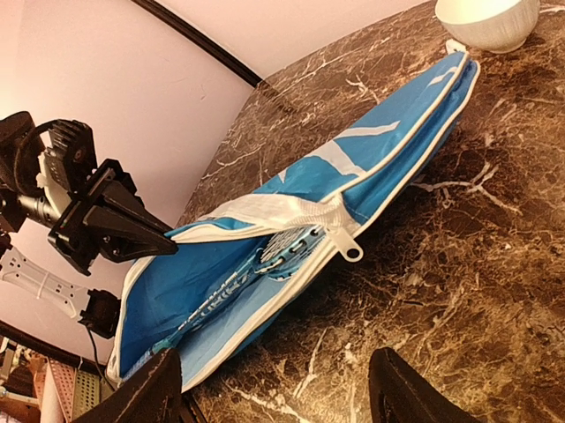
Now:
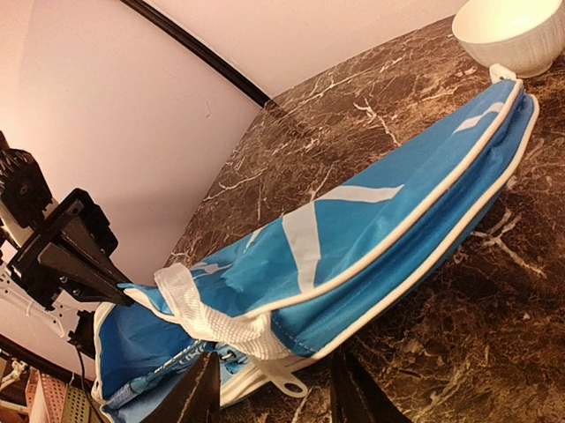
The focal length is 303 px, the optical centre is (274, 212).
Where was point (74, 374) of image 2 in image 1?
[82, 358]
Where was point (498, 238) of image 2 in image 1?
[479, 185]
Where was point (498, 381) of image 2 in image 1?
[489, 301]
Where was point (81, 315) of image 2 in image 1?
[91, 293]
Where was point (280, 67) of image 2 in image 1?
[272, 48]
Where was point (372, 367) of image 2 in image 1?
[380, 302]
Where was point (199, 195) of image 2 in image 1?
[198, 174]
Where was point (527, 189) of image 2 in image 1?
[503, 145]
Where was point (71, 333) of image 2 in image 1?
[82, 312]
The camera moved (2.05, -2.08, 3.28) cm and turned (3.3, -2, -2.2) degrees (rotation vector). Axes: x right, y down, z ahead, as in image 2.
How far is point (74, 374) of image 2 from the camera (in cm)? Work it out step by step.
Same point in image 1: (82, 358)
Lens distortion: too large to triangulate
Depth by eye ≈ 64.3 cm
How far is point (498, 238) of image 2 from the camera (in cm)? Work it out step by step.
Same point in image 1: (479, 185)
Lens distortion: too large to triangulate
Depth by eye ≈ 16.4 cm
